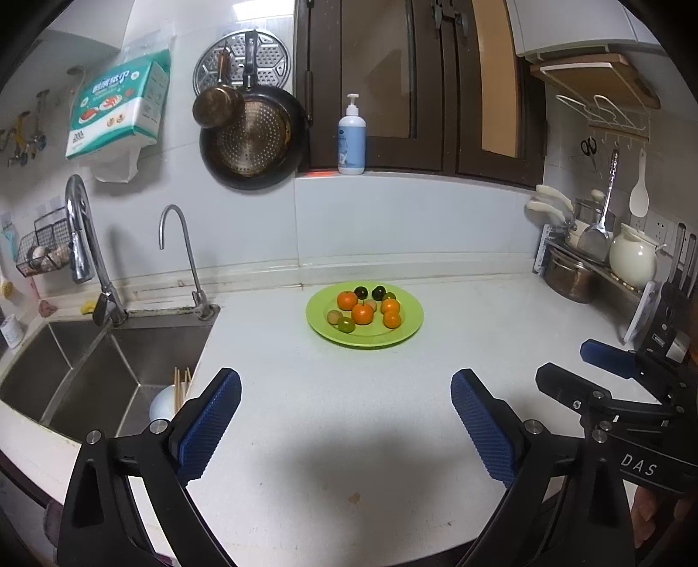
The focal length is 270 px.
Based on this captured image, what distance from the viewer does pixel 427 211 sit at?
595mm

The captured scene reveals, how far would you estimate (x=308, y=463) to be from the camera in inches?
10.12

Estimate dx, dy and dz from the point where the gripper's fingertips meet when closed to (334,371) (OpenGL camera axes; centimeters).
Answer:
(-1.6, -7.8, -25.9)

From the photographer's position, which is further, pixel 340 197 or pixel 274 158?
pixel 340 197

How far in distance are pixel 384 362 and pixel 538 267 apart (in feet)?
2.117

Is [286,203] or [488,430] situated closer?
[488,430]

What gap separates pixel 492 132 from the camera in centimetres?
56.4

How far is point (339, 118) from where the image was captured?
51.8cm

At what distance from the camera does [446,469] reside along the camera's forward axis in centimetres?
24.1

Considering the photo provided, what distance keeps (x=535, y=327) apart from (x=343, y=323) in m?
0.411

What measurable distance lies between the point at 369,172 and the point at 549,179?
60.9 centimetres

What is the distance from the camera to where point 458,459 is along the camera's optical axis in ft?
0.820

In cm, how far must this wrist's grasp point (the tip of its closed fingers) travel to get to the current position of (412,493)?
20.7

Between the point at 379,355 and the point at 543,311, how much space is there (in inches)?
17.33

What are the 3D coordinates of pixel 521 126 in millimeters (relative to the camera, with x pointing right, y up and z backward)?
(531, 514, -560)

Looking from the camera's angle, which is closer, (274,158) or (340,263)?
(274,158)

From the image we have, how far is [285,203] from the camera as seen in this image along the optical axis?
54.2cm

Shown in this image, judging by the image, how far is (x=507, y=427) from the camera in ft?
0.224

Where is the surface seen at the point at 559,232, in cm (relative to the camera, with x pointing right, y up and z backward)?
(66.3, 19.8, -62.2)

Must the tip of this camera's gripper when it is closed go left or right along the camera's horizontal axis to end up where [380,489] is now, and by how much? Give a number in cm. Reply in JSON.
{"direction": "right", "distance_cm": 3.7}

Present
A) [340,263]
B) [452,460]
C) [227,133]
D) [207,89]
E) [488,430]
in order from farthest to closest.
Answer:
[340,263], [227,133], [207,89], [452,460], [488,430]

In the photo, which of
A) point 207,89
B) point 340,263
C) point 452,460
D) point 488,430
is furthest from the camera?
point 340,263

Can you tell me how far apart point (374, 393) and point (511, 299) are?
1.466 feet

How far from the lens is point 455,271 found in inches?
26.43

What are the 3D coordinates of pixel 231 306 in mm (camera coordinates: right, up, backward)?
(-250, -23, -548)

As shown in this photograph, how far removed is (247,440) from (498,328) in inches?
19.01

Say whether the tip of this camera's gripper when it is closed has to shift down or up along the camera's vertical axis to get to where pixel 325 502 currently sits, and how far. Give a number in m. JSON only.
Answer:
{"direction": "down", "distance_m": 0.177}
